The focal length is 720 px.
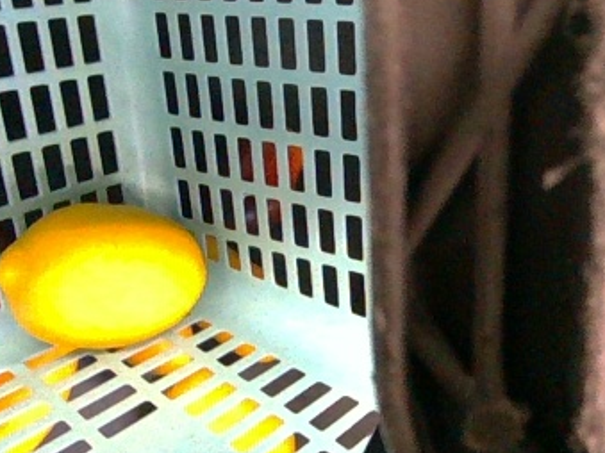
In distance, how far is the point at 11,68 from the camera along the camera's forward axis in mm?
309

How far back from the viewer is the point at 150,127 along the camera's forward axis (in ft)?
1.13

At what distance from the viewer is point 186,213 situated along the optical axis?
355mm

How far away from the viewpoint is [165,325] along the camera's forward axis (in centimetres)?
31.8

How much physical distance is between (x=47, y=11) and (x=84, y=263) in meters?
0.11

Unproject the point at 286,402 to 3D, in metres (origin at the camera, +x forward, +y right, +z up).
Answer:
(0.290, -0.006, -0.070)

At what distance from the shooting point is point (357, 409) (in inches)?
11.01

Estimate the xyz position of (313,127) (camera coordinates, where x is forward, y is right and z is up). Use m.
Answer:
(0.282, 0.005, 0.039)

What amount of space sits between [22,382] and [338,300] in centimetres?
13.3

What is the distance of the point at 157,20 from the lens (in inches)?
13.15

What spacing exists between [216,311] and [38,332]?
0.248 ft

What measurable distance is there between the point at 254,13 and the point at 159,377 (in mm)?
154

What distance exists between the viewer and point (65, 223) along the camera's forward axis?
0.985 feet

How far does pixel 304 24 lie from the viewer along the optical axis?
0.27 metres

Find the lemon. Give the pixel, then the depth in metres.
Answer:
[100,279], 0.297 metres
